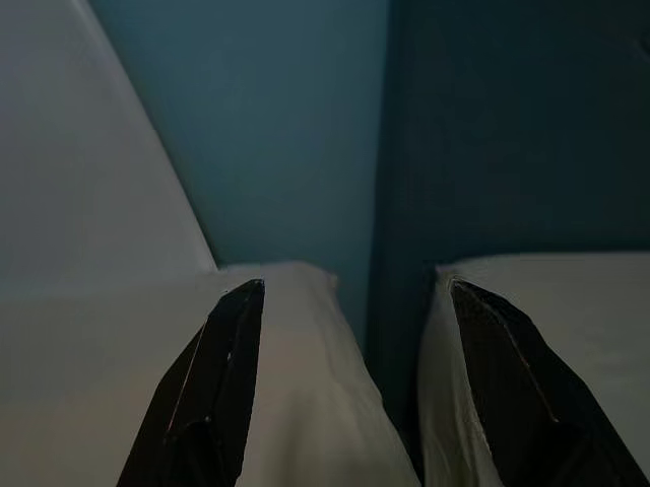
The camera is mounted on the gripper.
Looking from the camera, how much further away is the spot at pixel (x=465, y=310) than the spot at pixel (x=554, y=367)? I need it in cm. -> 2.9 centimetres
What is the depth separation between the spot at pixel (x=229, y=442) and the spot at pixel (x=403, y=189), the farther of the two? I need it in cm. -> 41.5 centimetres
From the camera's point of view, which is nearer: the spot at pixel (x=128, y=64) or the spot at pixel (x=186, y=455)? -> The spot at pixel (x=186, y=455)
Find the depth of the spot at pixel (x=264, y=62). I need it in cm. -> 45.8 centimetres
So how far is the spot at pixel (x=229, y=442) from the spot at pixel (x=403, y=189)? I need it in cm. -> 44.0 centimetres
